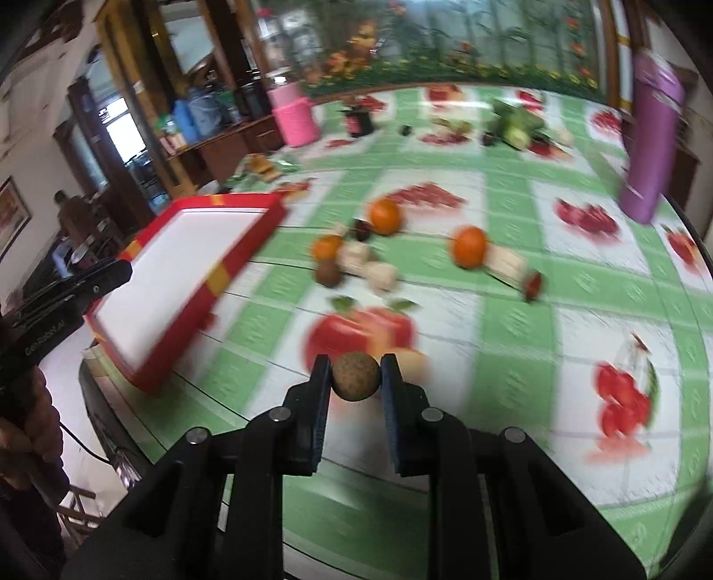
The picture puts the spot at column 366, row 255 at a depth of 8.3 inches.
Straight-line distance, the spot at column 366, row 255 to the small round brown fruit @ column 357, row 375: 4.6 inches.
From where the picture was taken, the spot at column 282, row 455 is about 2.5 inches away.
The green checked tablecloth @ column 513, row 321 sits 6.4 inches from the camera.
The estimated depth of the small round brown fruit @ column 357, row 375 from the camera is 4.4 inches.
The spot at column 238, row 107 is at a depth of 47.6 inches.
